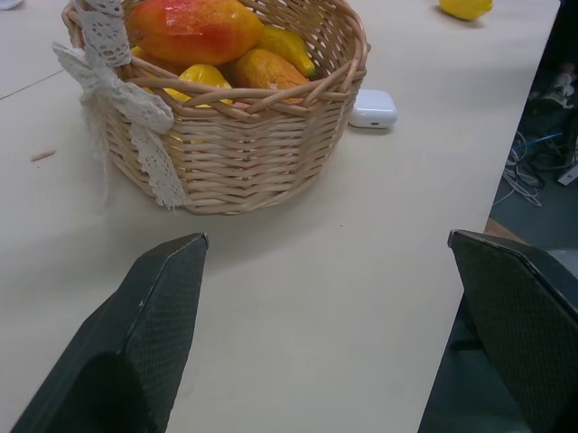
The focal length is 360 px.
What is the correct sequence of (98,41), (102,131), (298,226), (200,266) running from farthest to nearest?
1. (298,226)
2. (102,131)
3. (98,41)
4. (200,266)

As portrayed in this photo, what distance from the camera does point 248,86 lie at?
0.905 feet

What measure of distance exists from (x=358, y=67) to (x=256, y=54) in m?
0.088

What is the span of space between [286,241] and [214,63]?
5.62 inches

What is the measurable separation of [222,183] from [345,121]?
0.095 meters

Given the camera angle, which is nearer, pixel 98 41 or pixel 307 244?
pixel 98 41

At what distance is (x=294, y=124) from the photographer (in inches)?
7.90

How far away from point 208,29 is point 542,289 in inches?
10.00

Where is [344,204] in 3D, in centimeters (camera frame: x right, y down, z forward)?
(4.4, -0.8, 28.5)

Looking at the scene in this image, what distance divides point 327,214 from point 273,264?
0.062m

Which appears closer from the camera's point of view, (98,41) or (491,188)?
(98,41)

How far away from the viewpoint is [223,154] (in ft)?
0.677

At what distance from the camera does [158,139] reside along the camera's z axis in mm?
198

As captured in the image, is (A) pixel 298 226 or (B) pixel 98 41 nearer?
(B) pixel 98 41

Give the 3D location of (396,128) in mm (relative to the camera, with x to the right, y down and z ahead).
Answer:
(109, -86, 358)

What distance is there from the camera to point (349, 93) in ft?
0.719

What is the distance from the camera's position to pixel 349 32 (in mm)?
288

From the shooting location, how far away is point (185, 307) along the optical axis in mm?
82

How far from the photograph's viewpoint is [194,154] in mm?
207

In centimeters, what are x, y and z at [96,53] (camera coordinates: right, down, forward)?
(-9.6, -8.0, 17.4)

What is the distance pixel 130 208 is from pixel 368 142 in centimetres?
21.8

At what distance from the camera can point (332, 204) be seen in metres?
0.283

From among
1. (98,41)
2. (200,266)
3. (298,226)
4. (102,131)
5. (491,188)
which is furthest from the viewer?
(491,188)
